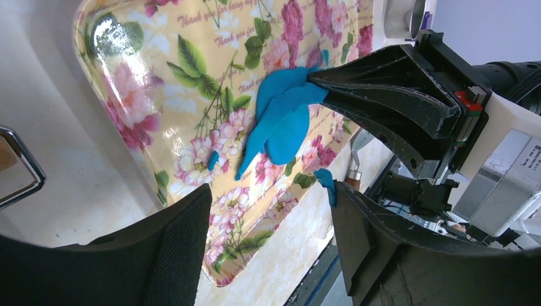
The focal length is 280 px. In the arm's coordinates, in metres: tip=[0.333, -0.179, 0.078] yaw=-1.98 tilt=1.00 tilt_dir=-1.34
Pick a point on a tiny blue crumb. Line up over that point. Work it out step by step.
Tiny blue crumb: pixel (215, 155)
Where the gripper would land: (204, 163)
Offset right in the image ≈ 0.007 m
Offset up in the image ≈ 0.004 m
Image right, in the arm's axes = (cos(yaw), sin(yaw)) = (cos(-1.98), sin(-1.98)) = (-0.398, -0.917)
Image up, in the arm's axes = (-sin(yaw), cos(yaw)) = (0.917, -0.398)
Move = offset right · image right + offset up · image up = 0.007 · (-0.398, -0.917) + 0.004 · (0.917, -0.398) = (0.001, -0.008) m
Target = tip + move = (0.333, -0.179) + (0.001, -0.008) = (0.334, -0.187) m
Distance to move = √(0.001² + (-0.008)²) = 0.008 m
Lined up before moving (within 0.02 m)? 0.008 < 0.02, so yes
